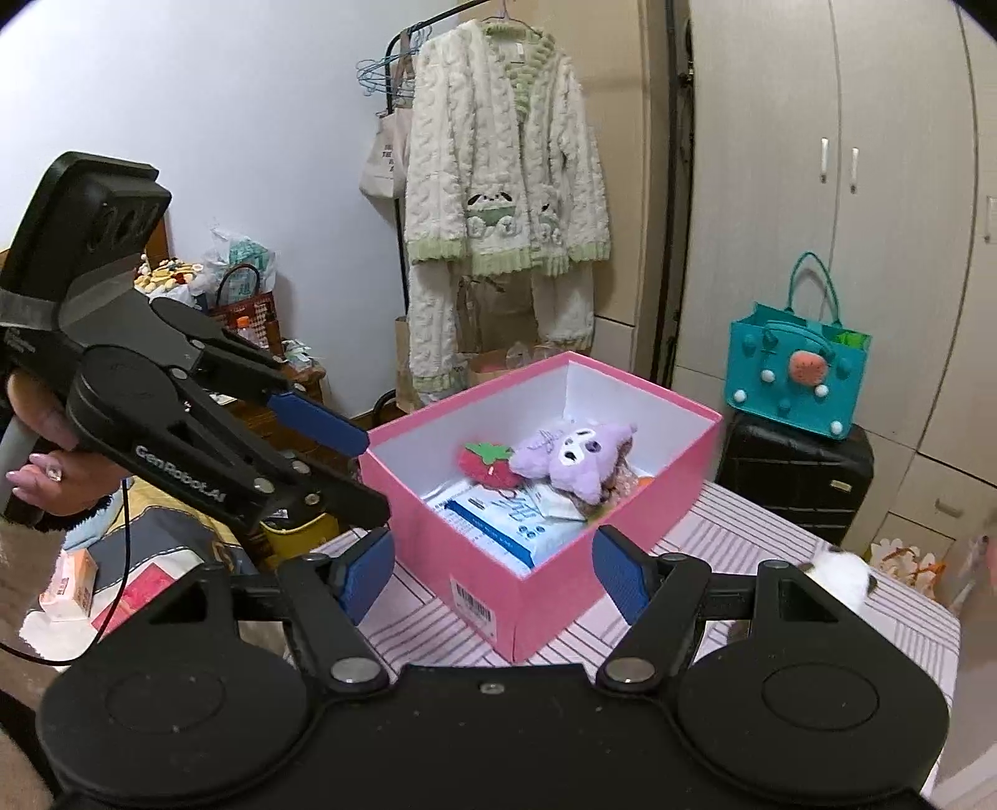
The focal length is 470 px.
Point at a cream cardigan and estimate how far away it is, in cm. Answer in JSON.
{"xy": [506, 189], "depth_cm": 93.7}
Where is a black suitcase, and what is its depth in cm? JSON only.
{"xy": [811, 479], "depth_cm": 78.9}
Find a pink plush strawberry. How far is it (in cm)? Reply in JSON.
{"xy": [483, 462], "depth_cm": 45.7}
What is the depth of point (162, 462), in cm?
12.2
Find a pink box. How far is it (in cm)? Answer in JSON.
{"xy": [410, 457], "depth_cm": 43.5}
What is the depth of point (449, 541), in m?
0.31
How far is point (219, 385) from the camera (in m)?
0.20
